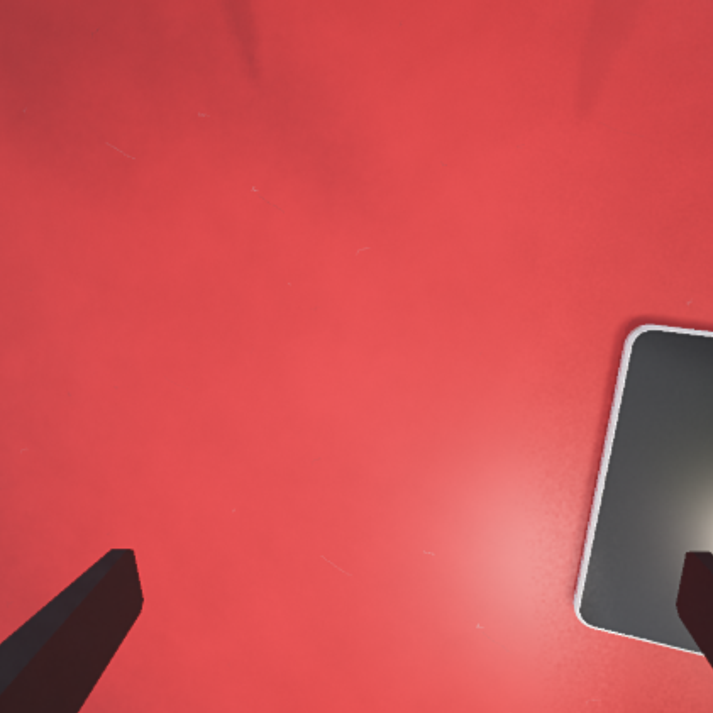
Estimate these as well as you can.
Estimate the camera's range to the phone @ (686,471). 21.6 centimeters, roughly.
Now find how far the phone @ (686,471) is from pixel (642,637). ~8.7 centimeters
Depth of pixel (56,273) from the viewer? Estimated at 31.8 centimeters.
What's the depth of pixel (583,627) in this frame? I'd estimate 24.7 centimeters.
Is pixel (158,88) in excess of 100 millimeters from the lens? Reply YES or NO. YES.
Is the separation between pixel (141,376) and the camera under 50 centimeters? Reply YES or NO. YES.
